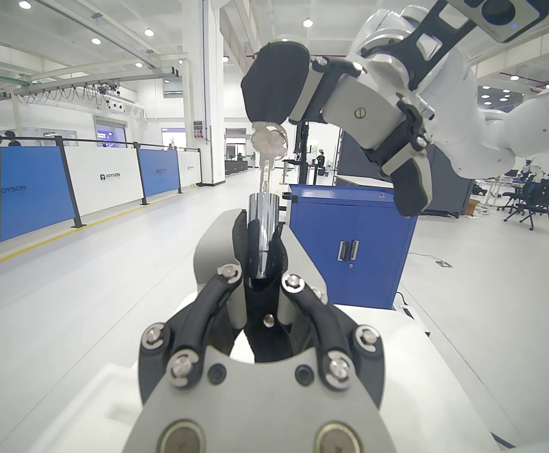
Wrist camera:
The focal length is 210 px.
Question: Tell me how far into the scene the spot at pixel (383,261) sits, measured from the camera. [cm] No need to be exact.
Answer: 108 cm.

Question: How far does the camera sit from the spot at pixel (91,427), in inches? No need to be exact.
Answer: 9 in.

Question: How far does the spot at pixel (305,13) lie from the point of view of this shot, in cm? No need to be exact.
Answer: 470 cm.

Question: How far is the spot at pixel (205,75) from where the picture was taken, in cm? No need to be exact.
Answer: 481 cm.

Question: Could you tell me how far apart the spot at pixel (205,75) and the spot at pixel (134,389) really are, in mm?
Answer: 6132 mm.

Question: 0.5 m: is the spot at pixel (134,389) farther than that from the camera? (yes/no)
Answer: No.

